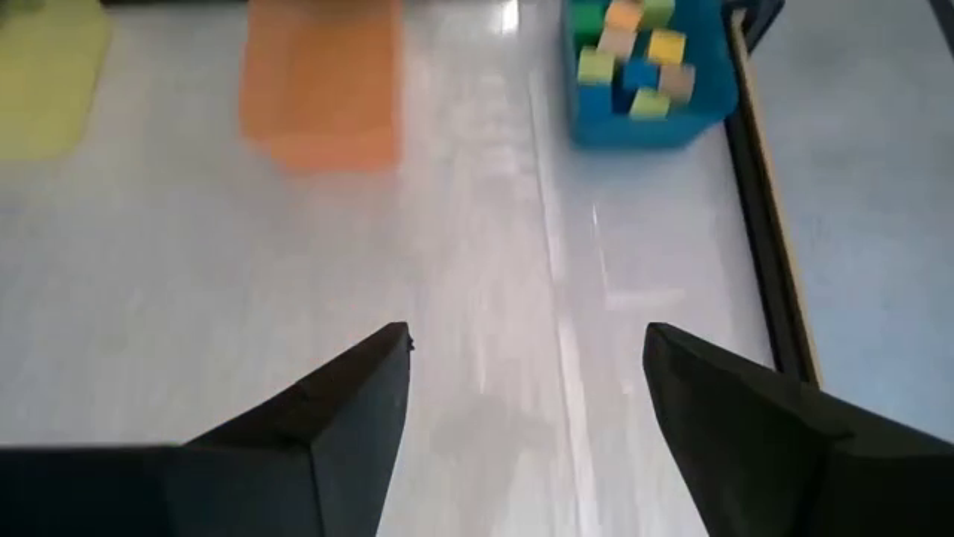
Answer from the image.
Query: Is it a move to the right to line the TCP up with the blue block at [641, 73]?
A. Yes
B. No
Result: A
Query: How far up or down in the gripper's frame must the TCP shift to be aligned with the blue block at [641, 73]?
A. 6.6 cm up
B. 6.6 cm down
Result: A
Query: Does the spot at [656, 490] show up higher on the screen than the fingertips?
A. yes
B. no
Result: B
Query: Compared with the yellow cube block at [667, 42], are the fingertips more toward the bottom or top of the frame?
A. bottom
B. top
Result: A
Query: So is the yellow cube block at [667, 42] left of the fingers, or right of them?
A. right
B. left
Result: A
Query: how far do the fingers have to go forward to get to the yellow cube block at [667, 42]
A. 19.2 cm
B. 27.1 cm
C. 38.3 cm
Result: C
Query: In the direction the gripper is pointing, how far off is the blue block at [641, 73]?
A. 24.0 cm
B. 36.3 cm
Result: B
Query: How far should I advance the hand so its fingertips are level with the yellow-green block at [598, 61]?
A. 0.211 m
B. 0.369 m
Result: B
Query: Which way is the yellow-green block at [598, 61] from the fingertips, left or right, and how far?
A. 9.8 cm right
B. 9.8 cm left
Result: A
